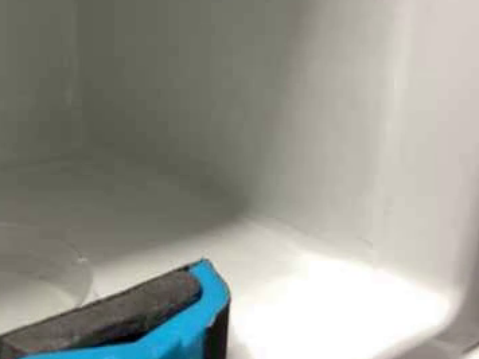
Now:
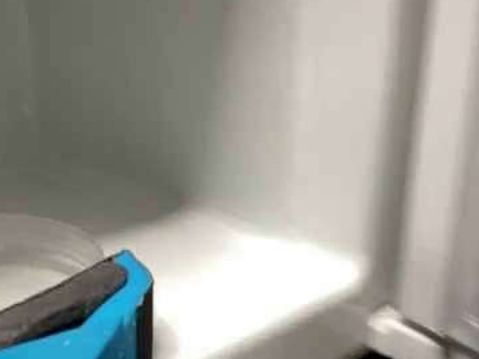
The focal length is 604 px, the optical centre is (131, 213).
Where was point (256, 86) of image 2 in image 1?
[335, 88]
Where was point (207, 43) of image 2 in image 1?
[279, 38]
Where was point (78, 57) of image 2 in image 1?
[128, 48]
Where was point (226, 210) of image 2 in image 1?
[291, 224]
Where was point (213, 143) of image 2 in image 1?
[279, 149]
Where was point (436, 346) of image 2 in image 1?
out of view
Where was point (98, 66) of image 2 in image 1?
[150, 59]
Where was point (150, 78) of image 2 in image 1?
[208, 74]
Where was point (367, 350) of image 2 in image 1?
out of view
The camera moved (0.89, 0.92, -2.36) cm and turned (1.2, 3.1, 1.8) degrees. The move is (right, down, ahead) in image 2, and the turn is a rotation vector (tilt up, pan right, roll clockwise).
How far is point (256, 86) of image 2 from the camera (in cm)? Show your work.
In image 1: (335, 88)
Lens distortion: small
With the camera's turn undone = (335, 88) rotated by (-1.2, -3.1, -1.8) degrees = (295, 97)
Parallax in x = 295 − 256 = 39 px
Pixels from centre = 295 − 131 = 164 px
Depth = (focal length × move right − pixels from centre × move ahead) / parallax = (604 × 0.89 − 164 × (-2.36)) / 39 = (537.56 − (-387.04)) / 39 = 924.6 / 39 = 23.7 cm
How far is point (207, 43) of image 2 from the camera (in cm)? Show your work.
In image 1: (279, 38)
Lens distortion: small
With the camera's turn undone = (279, 38) rotated by (-1.2, -3.1, -1.8) degrees = (239, 50)
Parallax in x = 239 − 207 = 32 px
Pixels from centre = 239 − 131 = 108 px
Depth = (focal length × move right − pixels from centre × move ahead) / parallax = (604 × 0.89 − 108 × (-2.36)) / 32 = (537.56 − (-254.88)) / 32 = 792.44 / 32 = 24.8 cm
